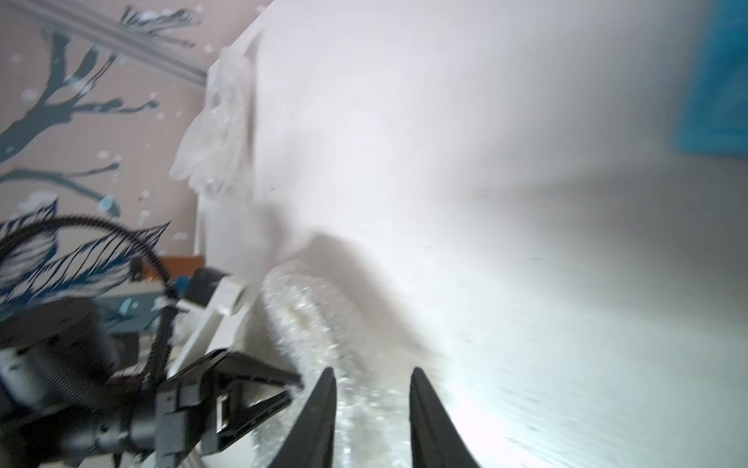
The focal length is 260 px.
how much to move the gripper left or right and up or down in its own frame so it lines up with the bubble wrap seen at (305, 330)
Left 55mm, then down 74mm.
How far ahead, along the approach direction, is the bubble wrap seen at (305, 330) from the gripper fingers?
94mm.
